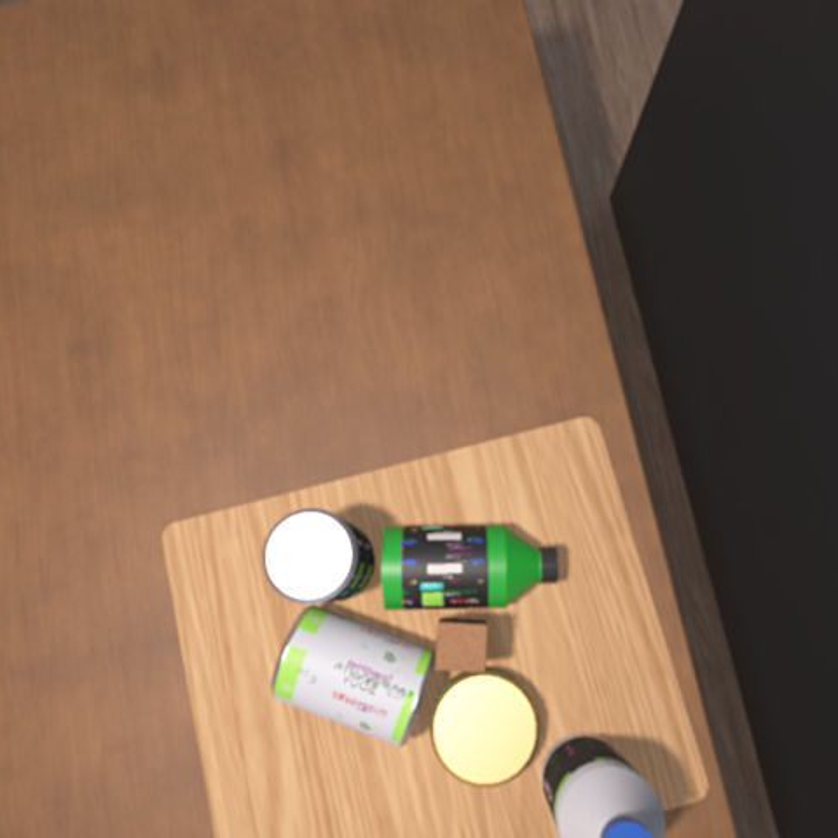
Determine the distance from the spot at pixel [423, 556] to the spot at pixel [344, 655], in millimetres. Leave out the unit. 92
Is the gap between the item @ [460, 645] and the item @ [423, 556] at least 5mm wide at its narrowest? Yes
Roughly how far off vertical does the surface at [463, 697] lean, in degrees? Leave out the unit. 90
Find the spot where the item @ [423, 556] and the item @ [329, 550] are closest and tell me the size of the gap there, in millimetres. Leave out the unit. 11
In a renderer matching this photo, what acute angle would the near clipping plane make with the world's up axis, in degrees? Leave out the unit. 77
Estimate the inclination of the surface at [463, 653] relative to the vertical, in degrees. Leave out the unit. 90
